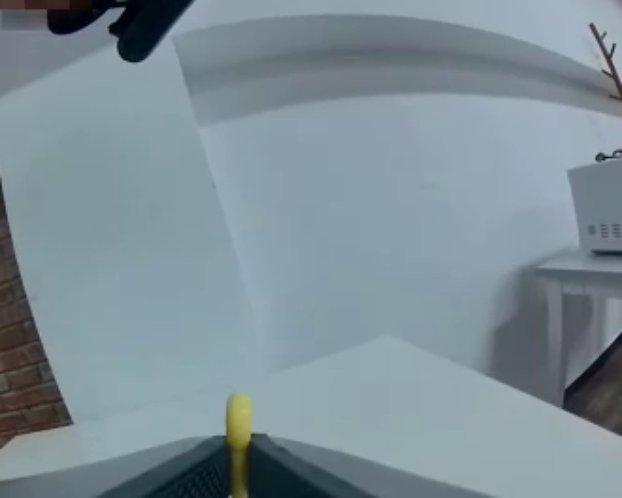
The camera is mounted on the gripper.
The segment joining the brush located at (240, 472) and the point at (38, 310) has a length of 0.54 metres.
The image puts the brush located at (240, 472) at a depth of 0.09 metres.
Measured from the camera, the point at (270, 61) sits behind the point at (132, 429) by 0.38 metres.
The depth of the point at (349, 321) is 0.72 metres.
